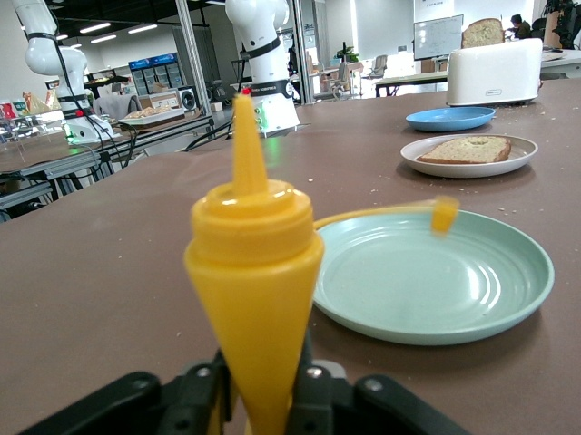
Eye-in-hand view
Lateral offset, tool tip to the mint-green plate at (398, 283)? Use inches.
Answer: right: 4.0 inches
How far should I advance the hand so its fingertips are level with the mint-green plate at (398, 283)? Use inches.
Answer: 5.2 inches
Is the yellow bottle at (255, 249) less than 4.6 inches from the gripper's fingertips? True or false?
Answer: true
